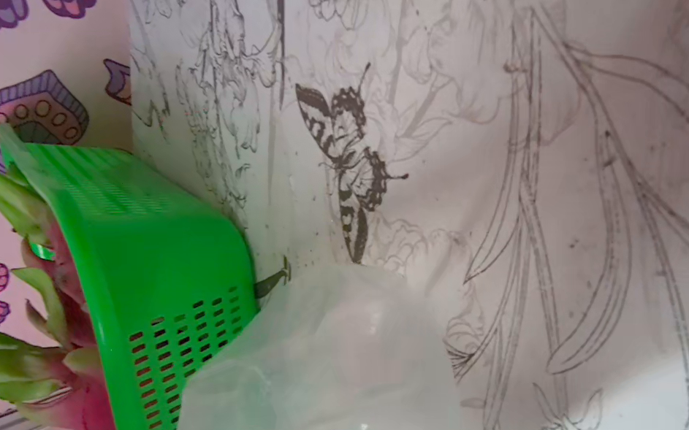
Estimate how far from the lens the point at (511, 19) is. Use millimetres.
The depth of the point at (511, 19) is 146 mm.
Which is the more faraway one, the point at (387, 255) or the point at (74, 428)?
In terms of distance to the camera, between the point at (387, 255) and the point at (74, 428) the larger belongs to the point at (74, 428).
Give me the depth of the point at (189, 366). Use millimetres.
The camera depth at the point at (189, 366) is 333 mm.
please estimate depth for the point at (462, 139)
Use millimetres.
Along the camera's viewing axis, the point at (462, 139) is 173 mm out.
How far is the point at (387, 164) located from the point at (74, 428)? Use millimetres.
The estimated distance from the point at (74, 428) to the point at (387, 164) is 341 mm.
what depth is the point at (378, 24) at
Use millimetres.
The depth of the point at (378, 24) is 201 mm.
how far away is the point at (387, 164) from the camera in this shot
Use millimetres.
The range from the camera to the point at (387, 164) is 213 mm.
